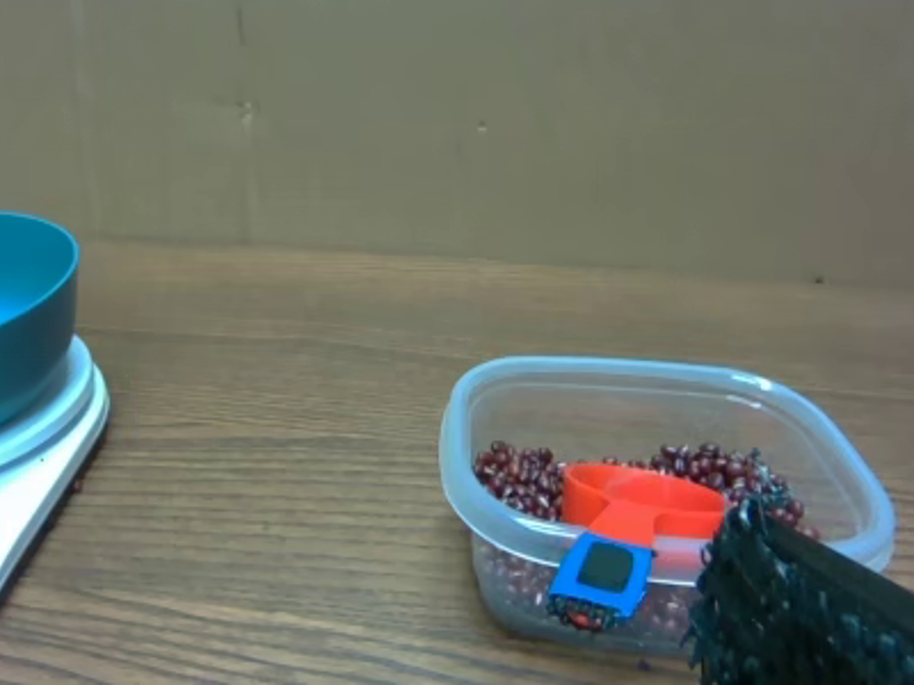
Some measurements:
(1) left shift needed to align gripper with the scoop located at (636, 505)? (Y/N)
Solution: N.
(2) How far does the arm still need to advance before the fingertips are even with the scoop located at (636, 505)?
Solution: Roughly 5.1 in.
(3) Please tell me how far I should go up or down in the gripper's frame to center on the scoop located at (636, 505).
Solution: 4.4 in down.
